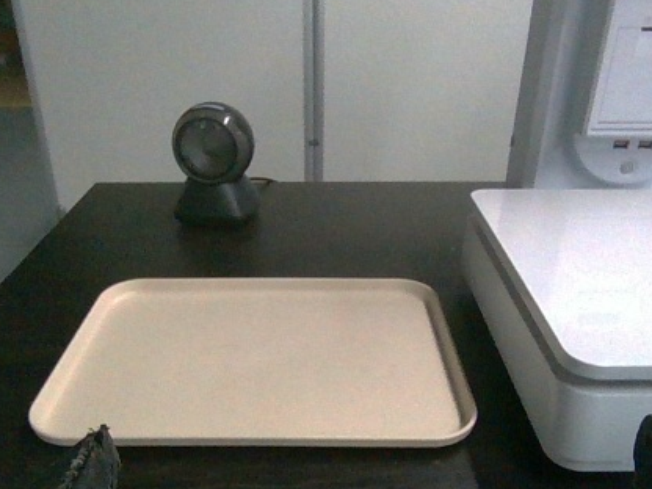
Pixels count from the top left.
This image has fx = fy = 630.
(1) how far do I still have to push forward to be even with the beige tray at pixel (173,362)
1: 10.0 cm
2: 33.2 cm
3: 18.2 cm
4: 5.5 cm
Solution: 2
(2) Please say whether the beige tray at pixel (173,362) lies to the right of the robot's hand.
1: No
2: Yes
Solution: 1
